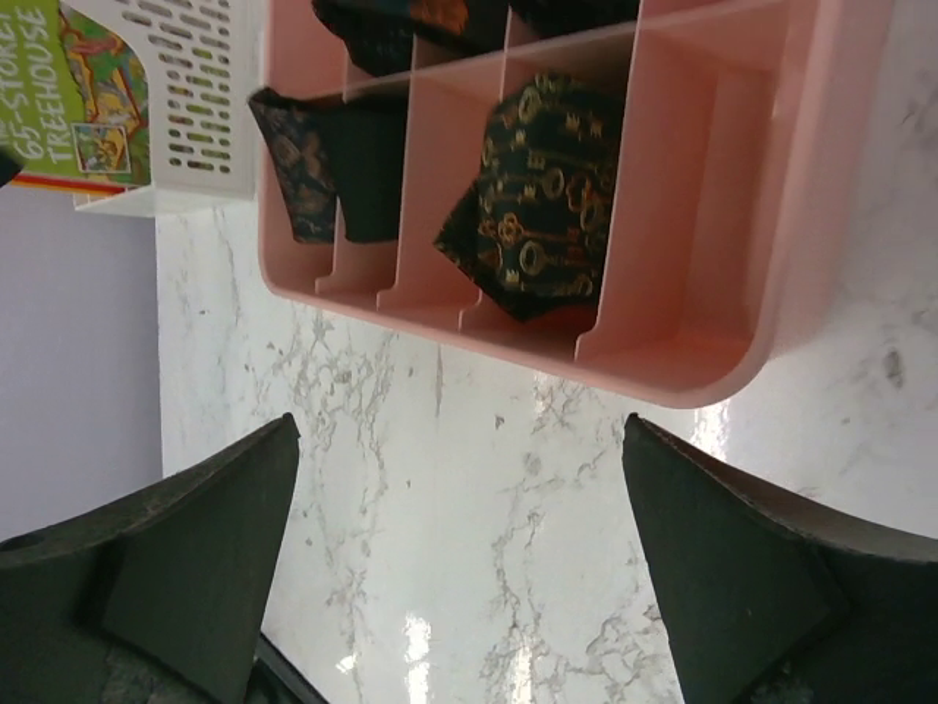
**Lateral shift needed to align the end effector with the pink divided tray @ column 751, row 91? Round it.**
right by 12 cm

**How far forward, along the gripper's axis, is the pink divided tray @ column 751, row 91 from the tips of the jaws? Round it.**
14 cm

